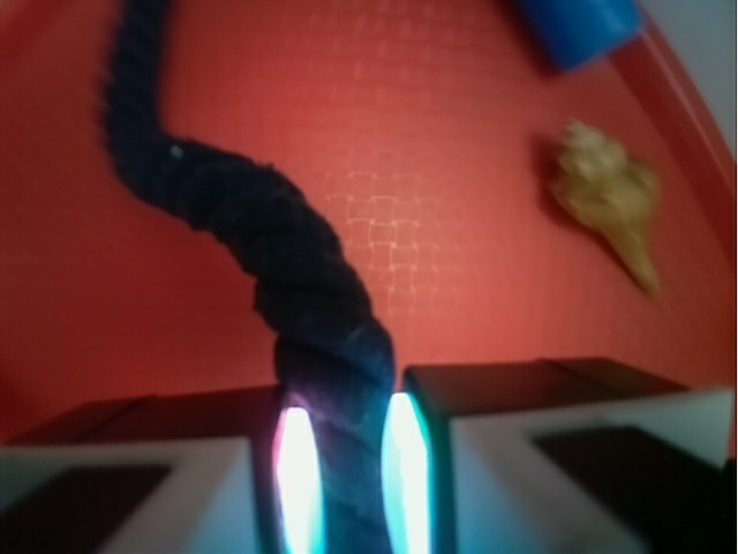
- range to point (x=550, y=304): 0.148 m
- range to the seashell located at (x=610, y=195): 0.120 m
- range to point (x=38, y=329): 0.125 m
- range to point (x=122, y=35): 0.117 m
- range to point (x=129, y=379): 0.131 m
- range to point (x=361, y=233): 0.135 m
